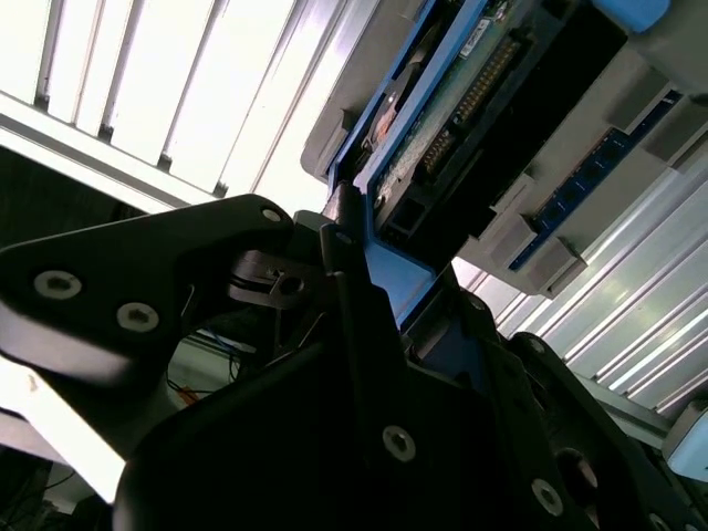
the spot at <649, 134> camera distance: 0.265 m
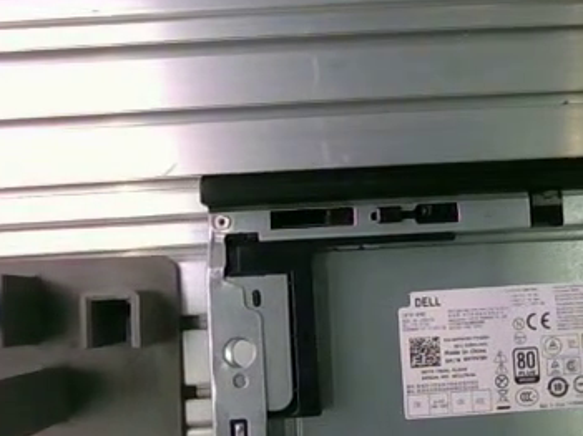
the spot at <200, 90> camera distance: 0.393 m
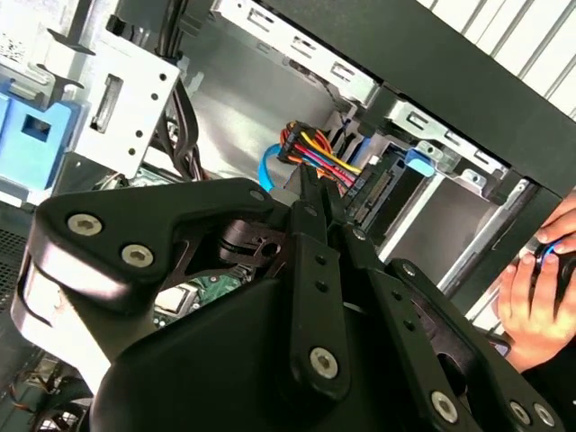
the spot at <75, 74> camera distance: 0.161 m
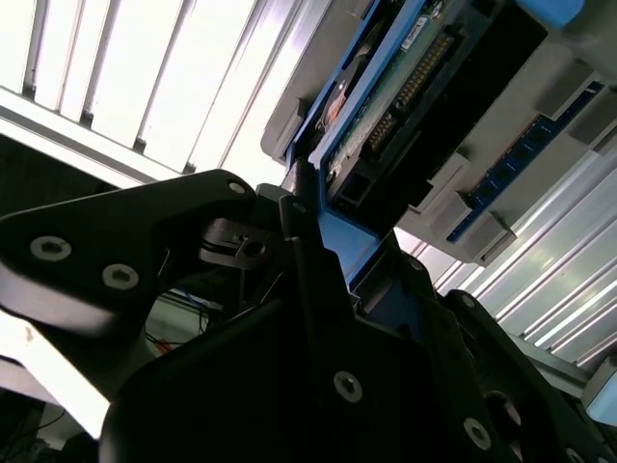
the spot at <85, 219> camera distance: 0.079 m
